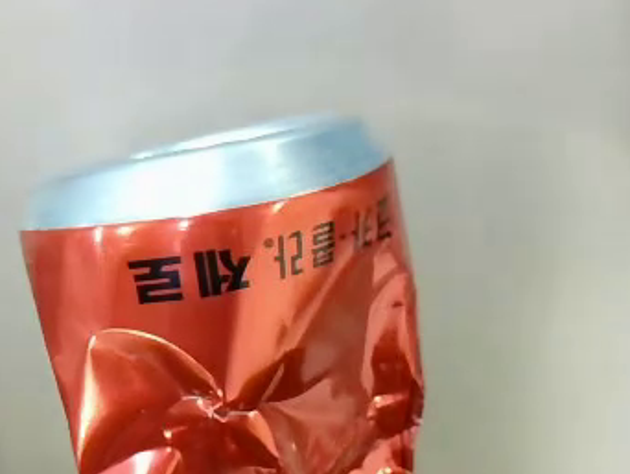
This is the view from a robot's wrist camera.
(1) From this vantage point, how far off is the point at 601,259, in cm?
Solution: 16.8 cm.
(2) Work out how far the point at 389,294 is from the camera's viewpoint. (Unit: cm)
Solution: 9.7 cm.
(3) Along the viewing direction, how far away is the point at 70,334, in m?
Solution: 0.085 m.
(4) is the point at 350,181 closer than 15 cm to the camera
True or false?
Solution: True.
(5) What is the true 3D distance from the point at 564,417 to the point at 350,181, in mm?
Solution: 115 mm.
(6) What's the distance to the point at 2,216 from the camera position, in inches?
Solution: 5.6 in.
